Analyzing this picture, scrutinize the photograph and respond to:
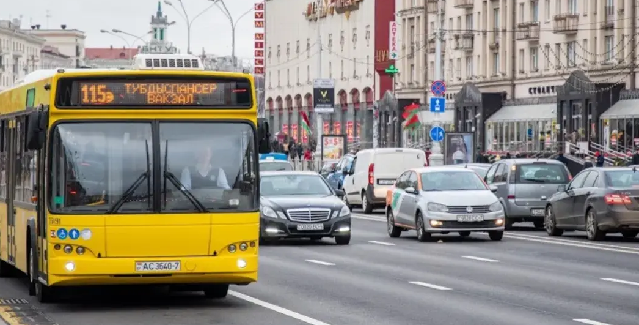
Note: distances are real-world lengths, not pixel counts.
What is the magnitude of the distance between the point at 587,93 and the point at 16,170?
170 feet

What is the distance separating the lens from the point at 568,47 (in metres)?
72.7

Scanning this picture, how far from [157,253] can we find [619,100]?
53.4 m

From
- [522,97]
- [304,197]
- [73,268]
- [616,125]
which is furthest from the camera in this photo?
[522,97]

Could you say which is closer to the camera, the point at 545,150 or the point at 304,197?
the point at 304,197

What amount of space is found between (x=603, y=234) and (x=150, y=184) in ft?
51.9

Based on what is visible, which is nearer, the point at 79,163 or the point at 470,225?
the point at 79,163

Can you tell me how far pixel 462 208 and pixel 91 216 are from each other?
14552mm

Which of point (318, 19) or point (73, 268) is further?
point (318, 19)

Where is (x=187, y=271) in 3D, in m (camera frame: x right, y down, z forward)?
(-1.31, 1.08, 15.49)

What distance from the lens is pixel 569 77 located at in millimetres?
70621

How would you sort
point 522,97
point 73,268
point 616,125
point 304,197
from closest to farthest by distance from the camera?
point 73,268
point 304,197
point 616,125
point 522,97

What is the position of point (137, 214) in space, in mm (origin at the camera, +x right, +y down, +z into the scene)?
(-1796, 512, 15401)

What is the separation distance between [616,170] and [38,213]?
51.6ft

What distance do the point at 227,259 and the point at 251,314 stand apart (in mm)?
717

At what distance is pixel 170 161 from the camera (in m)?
15.5

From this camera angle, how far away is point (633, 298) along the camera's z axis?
16.7 meters

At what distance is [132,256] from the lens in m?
15.4

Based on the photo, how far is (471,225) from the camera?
95.5 ft

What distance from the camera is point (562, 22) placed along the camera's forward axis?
236 ft

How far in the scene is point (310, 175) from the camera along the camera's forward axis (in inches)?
1157

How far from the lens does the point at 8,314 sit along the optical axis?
15270 mm

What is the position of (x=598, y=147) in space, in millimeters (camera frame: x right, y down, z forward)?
(11427, -599, 63820)
